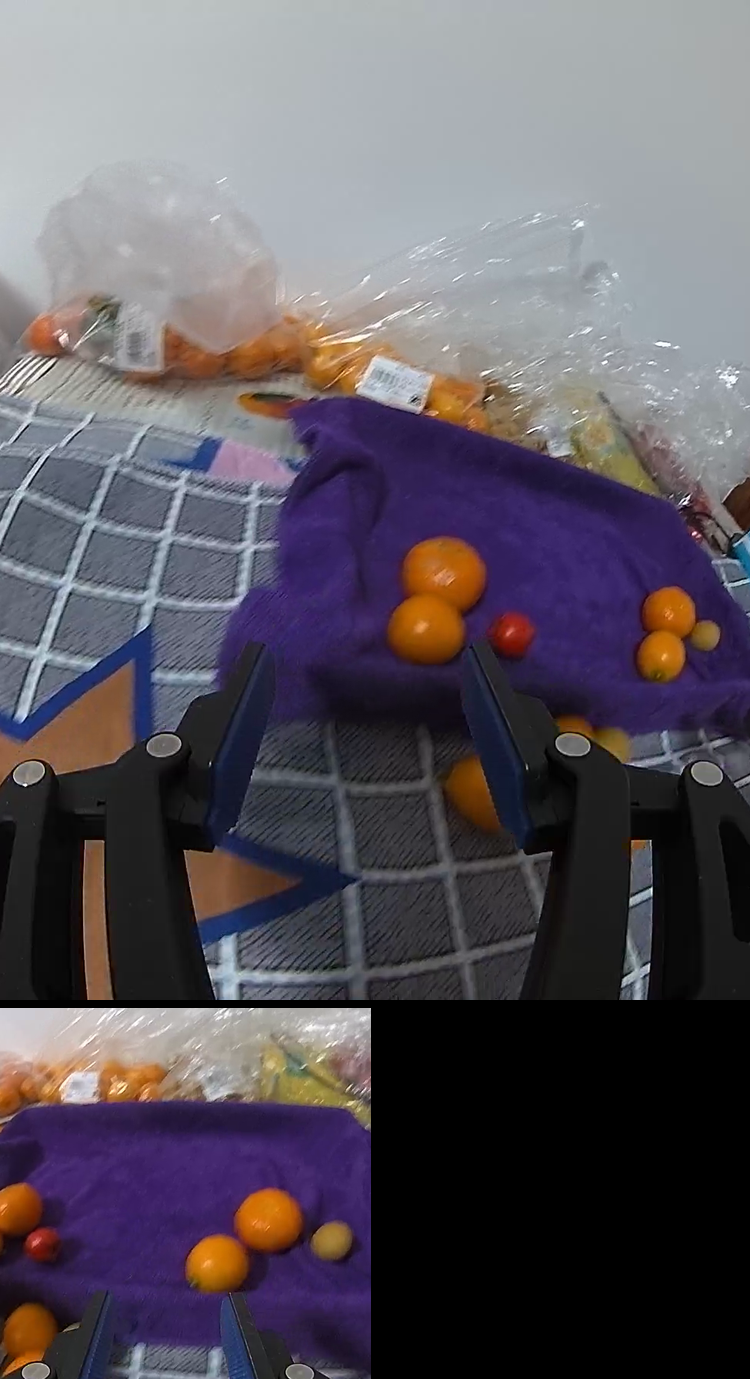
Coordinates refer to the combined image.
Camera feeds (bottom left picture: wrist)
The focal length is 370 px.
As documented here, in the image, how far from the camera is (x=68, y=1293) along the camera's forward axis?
186 millimetres

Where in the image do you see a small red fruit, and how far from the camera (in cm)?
(41, 1244), 22.9 cm

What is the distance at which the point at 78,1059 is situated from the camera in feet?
1.35

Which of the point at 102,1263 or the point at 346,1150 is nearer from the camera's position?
the point at 102,1263

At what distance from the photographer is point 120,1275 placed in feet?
0.75

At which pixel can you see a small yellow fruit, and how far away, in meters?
(331,1241), 0.211 meters

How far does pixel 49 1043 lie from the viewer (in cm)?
41.2

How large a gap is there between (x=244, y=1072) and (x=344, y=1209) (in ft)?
0.59

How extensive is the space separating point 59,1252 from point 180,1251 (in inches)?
3.37

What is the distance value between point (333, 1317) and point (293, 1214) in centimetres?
7.3

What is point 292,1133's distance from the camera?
0.32m

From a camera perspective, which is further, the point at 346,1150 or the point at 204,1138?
the point at 204,1138

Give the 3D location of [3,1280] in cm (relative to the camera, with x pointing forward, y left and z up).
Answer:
(19.3, 10.6, -5.0)

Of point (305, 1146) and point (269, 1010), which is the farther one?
point (269, 1010)

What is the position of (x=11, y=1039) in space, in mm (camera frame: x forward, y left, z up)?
(468, 251, 228)

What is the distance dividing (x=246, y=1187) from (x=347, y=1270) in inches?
4.13

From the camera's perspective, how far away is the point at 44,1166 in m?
0.33

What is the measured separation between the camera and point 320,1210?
256mm

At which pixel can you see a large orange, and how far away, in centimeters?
(15, 1208), 24.7 centimeters

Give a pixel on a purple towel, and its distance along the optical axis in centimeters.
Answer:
(160, 1159), 32.4 centimeters

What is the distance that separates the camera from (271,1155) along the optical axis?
315 millimetres
